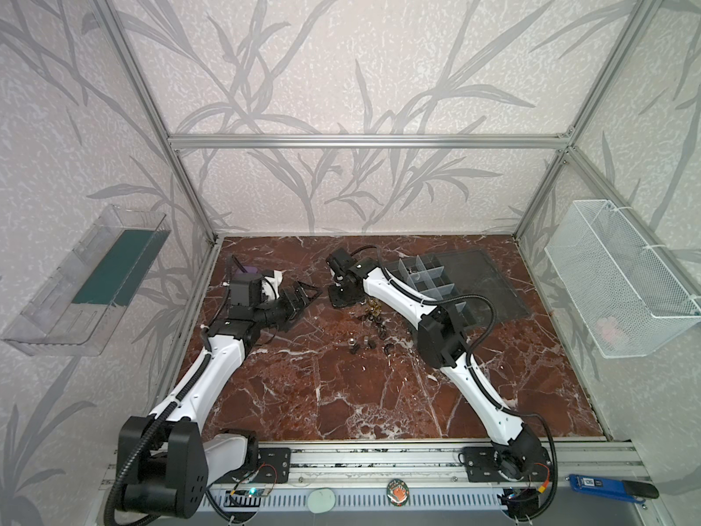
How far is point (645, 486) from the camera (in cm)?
68.9
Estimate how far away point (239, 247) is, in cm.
121.5
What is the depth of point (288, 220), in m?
1.236
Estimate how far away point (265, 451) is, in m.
0.764
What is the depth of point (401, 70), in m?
0.844
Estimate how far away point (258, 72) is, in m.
0.844
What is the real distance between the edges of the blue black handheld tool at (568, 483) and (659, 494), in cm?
16.4
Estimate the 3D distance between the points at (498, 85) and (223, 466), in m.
1.086
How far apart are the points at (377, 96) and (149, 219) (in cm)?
71.7
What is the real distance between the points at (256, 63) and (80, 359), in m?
0.803
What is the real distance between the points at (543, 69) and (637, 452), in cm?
97.7
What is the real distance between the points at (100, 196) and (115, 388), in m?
0.457
